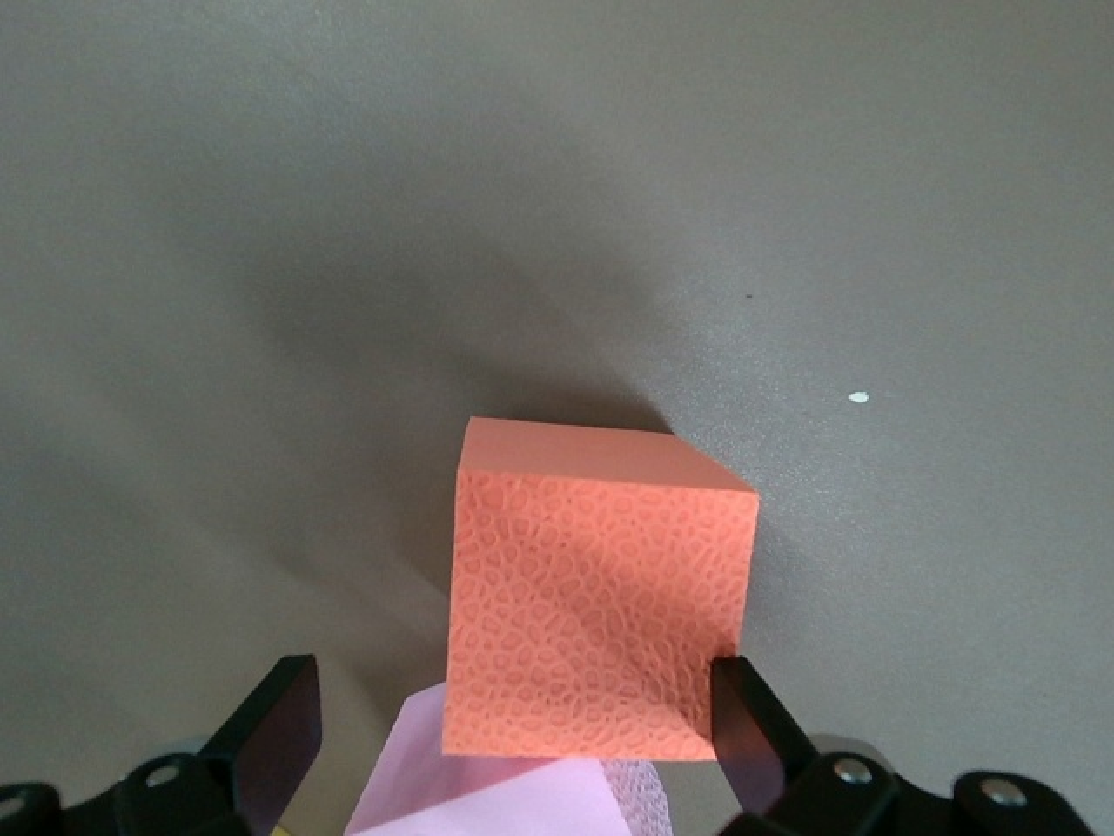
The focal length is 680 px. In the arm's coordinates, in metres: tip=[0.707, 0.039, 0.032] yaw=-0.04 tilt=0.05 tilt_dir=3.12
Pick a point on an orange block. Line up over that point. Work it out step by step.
Orange block: at (601, 594)
Where the gripper would land: (517, 666)
Gap right in the picture ≈ 0.020 m
Gap up in the picture ≈ 0.028 m
Picture right, in the arm's axes = (cos(yaw), sin(yaw)) = (cos(-0.04), sin(-0.04)) = (0.999, -0.040)
Picture up, in the arm's axes = (-sin(yaw), cos(yaw)) = (0.040, 0.999)
Move = gap right * picture right + gap up * picture up = 0.020 * (0.999, -0.040) + 0.028 * (0.040, 0.999) = (0.021, 0.027) m
Target = tip + move = (0.707, 0.039) + (0.021, 0.027) = (0.728, 0.066) m
Distance to move = sqrt(0.021^2 + 0.027^2) = 0.034 m
Lined up before the move (within 0.02 m)? 0.034 >= 0.02, so no
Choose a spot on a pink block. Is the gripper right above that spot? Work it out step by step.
Pink block: at (496, 807)
Where the gripper would land: (517, 666)
Gap right in the picture ≈ -0.002 m
Gap up in the picture ≈ -0.019 m
Picture right, in the arm's axes = (cos(yaw), sin(yaw)) = (cos(-0.04), sin(-0.04)) = (0.999, -0.040)
Picture up, in the arm's axes = (-sin(yaw), cos(yaw)) = (0.040, 0.999)
Move = gap right * picture right + gap up * picture up = -0.002 * (0.999, -0.040) + (-0.019) * (0.040, 0.999) = (-0.003, -0.019) m
Target = tip + move = (0.707, 0.039) + (-0.003, -0.019) = (0.704, 0.020) m
Distance to move = sqrt((-0.003)^2 + (-0.019)^2) = 0.019 m
Lined up (within 0.02 m)? 0.019 < 0.02, so yes
